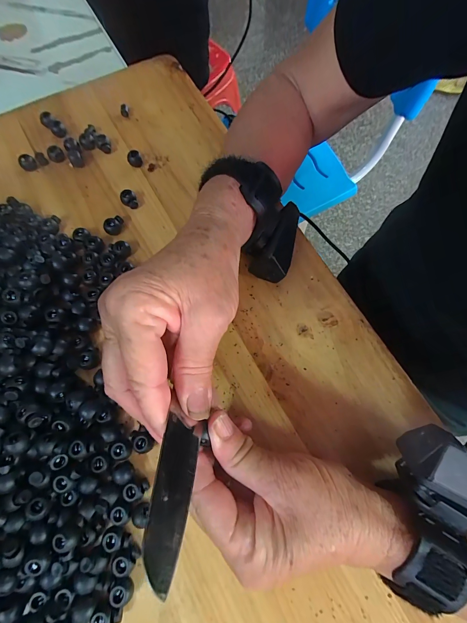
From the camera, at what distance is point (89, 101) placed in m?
0.352

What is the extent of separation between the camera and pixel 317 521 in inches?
5.39

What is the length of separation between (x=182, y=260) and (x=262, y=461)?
11.8cm

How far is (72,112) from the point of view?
34.8cm

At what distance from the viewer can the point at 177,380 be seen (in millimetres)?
159

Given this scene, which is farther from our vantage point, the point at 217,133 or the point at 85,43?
the point at 85,43

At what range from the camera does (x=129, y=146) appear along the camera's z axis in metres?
0.335

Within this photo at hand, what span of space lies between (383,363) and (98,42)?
22.26 inches

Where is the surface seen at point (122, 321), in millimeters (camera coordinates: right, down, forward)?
(-54, 6, 139)

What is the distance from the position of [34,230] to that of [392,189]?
1341mm

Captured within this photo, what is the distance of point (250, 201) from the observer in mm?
209

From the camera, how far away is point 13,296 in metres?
0.232

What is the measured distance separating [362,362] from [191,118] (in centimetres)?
32.7

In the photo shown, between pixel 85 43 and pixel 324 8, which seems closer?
pixel 85 43

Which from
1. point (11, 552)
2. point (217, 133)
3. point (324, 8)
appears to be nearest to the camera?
point (11, 552)

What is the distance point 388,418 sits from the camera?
0.229m

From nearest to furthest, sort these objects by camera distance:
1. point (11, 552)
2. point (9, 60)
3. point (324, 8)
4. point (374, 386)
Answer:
point (11, 552)
point (374, 386)
point (9, 60)
point (324, 8)

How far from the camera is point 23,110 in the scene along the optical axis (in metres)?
0.347

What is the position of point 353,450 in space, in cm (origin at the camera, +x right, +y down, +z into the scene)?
(9.5, 11.1, 21.8)

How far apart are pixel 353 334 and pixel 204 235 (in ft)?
0.542

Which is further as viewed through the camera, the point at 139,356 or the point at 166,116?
the point at 166,116

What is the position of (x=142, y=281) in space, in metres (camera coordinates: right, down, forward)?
(-0.044, -0.013, 0.142)

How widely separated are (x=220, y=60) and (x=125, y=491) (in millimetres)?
1152
